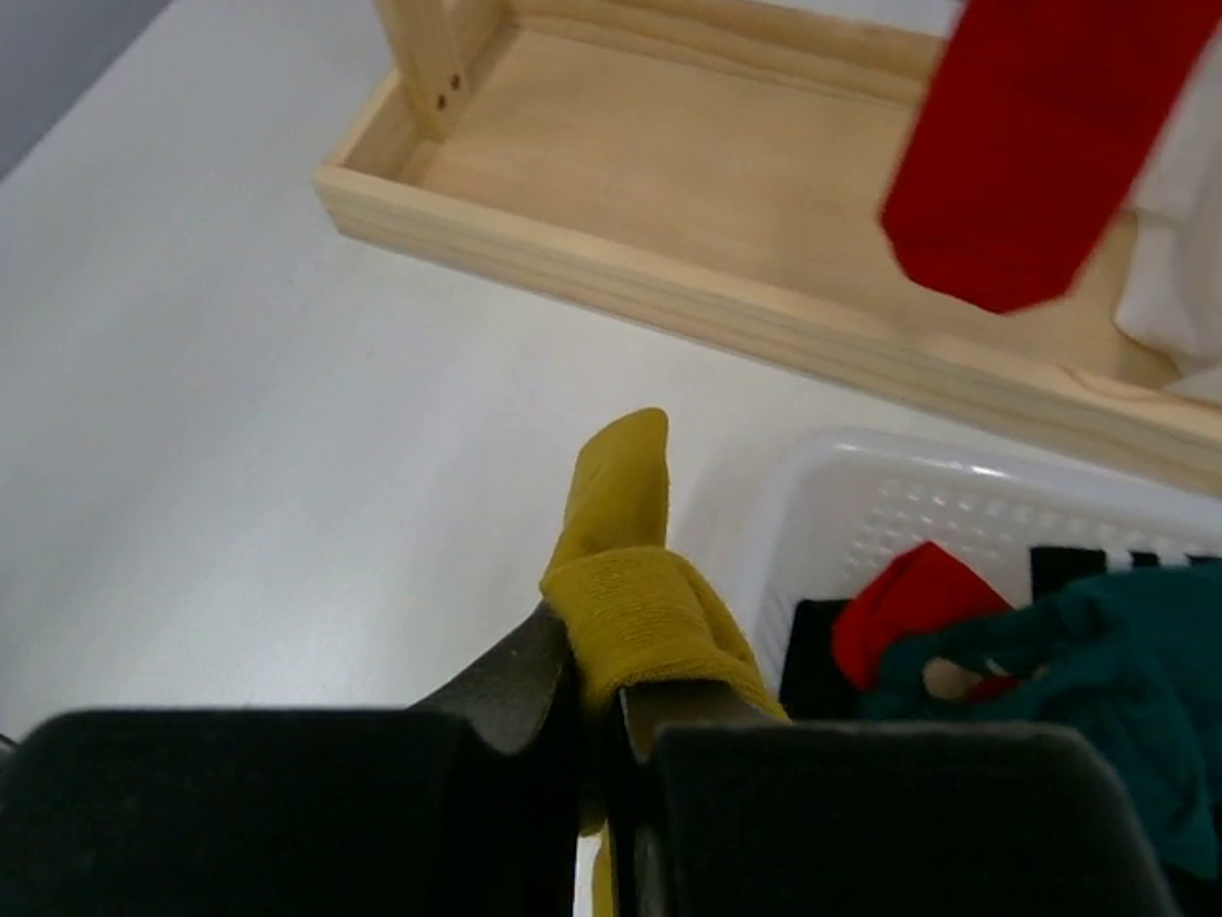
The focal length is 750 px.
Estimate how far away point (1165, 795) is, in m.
0.236
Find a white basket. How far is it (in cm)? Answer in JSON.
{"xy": [854, 497], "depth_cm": 31.2}
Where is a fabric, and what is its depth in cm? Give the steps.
Position in the image: (1054, 94)
Opposite edges: (935, 75), (1137, 175)
Size in pixels = √((1137 − 935)² + (175 − 75)²) = 225 px
Physical size ≈ 7.6 cm
Distance from the camera = focal length × physical size ÷ size in pixels = 750 × 7.6 ÷ 225 = 25.3 cm
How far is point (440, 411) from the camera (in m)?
0.444
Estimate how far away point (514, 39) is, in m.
0.568
